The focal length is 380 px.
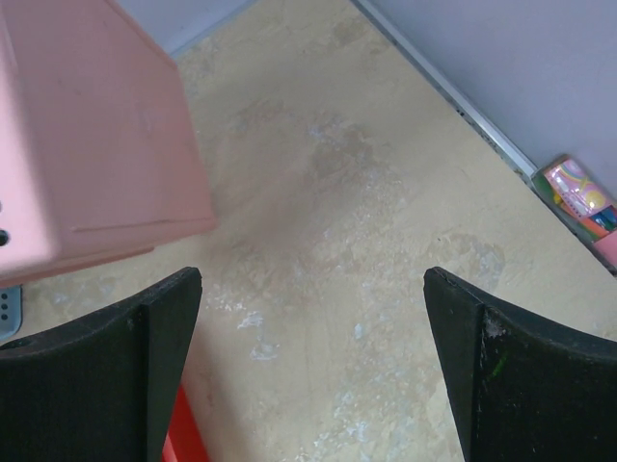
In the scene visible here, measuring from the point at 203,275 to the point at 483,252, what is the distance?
330 mm

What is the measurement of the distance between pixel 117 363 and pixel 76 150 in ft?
0.484

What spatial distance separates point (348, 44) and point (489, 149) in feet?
0.793

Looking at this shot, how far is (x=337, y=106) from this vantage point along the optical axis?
0.498 m

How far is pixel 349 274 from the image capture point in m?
0.435

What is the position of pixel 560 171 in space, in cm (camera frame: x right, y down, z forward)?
(25.8, -6.8, 39.4)

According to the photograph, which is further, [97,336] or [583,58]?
[583,58]

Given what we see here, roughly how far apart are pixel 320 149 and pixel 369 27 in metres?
0.195

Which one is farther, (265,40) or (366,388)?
(265,40)

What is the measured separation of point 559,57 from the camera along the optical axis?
33.1 cm

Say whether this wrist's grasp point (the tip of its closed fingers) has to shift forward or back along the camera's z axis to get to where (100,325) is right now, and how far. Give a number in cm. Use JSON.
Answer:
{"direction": "back", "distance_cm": 6.0}

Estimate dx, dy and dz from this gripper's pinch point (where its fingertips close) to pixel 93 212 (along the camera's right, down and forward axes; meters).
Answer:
(-0.114, -0.028, 0.047)

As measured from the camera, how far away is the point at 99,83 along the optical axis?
0.228 meters

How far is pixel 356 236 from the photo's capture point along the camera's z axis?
1.461 ft

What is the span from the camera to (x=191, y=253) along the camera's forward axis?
0.487 m

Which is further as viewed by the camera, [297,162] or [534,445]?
[297,162]

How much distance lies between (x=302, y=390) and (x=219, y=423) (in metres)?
0.103

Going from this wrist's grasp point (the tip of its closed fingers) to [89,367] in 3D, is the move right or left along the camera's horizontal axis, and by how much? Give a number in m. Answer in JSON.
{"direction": "left", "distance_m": 0.047}

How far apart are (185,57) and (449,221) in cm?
46.4

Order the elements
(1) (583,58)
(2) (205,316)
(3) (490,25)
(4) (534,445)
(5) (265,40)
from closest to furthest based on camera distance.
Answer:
(4) (534,445) < (1) (583,58) < (3) (490,25) < (2) (205,316) < (5) (265,40)

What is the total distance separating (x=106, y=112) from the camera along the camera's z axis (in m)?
0.228

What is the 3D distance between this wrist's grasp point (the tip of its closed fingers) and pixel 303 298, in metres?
0.296

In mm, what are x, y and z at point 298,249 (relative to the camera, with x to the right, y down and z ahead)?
(-20, 16, 457)

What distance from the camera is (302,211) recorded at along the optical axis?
469 millimetres

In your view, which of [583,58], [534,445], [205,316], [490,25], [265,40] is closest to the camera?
[534,445]

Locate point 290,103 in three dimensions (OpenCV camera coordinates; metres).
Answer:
(-0.033, -0.181, 0.515)

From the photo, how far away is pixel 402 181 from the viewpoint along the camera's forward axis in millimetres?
451
